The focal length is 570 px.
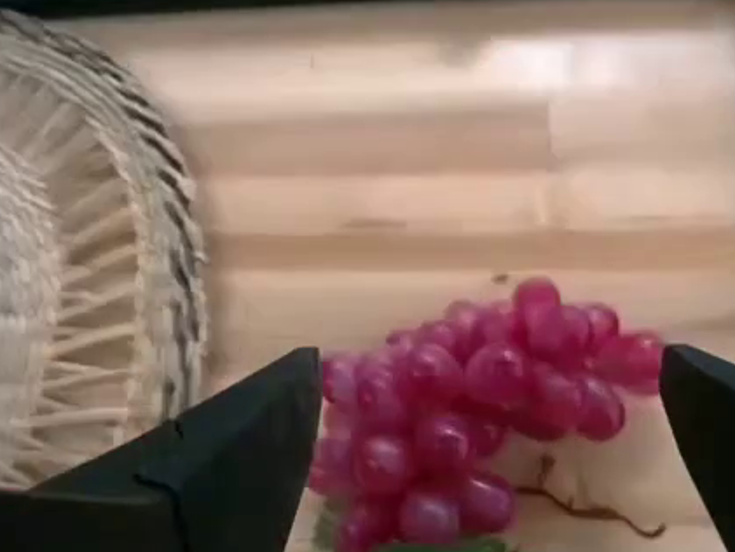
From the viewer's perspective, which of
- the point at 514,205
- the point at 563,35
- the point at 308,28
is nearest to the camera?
the point at 514,205

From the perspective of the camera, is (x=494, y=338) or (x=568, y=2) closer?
(x=494, y=338)

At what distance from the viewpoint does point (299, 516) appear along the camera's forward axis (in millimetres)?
197

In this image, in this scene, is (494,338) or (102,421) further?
(102,421)

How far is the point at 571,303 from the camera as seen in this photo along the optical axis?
0.666ft

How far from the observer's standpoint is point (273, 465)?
0.085 m

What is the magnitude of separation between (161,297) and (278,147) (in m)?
0.080

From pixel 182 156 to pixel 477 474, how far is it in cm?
18.3

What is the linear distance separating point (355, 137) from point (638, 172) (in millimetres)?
120

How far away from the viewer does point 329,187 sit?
244 millimetres

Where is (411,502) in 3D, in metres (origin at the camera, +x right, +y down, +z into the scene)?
(0.013, 0.064, 0.161)

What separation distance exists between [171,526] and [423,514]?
0.363 ft

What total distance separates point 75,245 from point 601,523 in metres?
0.233

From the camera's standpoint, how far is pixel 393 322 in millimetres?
216

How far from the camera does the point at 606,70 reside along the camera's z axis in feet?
0.772

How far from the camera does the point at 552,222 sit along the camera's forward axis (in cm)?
21.6

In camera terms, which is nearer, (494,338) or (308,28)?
(494,338)

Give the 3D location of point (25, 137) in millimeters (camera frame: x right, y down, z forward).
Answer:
(-156, -64, 282)

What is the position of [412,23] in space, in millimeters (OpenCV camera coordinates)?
(22, -120, 267)

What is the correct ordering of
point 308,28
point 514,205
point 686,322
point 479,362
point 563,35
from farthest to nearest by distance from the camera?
point 308,28 → point 563,35 → point 514,205 → point 686,322 → point 479,362

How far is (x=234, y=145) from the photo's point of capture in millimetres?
262

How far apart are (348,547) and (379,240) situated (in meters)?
0.113

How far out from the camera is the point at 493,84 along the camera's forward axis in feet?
0.805
